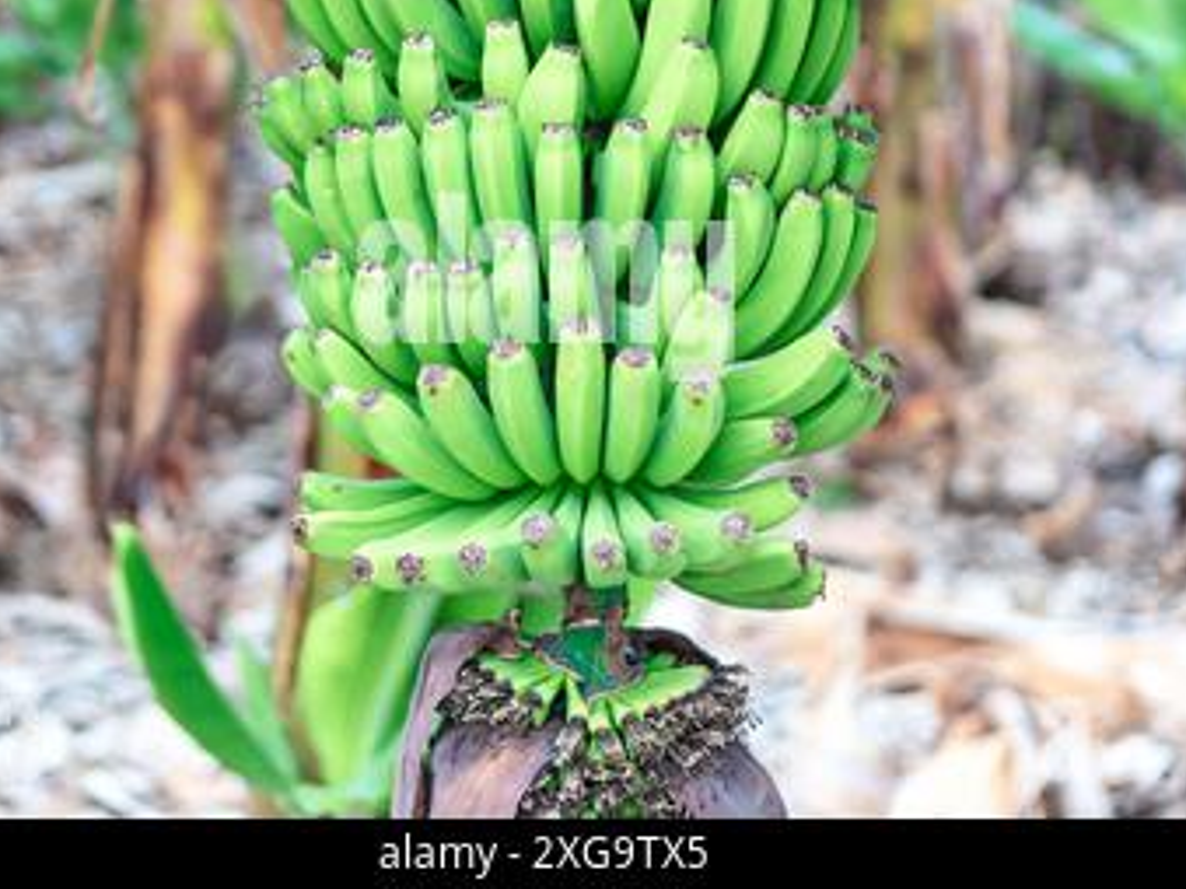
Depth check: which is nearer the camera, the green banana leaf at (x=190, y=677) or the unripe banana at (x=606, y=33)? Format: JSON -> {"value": "unripe banana"}
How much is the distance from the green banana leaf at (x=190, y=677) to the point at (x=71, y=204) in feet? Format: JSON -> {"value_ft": 8.0}
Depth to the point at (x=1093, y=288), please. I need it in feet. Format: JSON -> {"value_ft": 15.2}
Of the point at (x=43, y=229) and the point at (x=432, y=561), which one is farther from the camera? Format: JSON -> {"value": "point at (x=43, y=229)"}
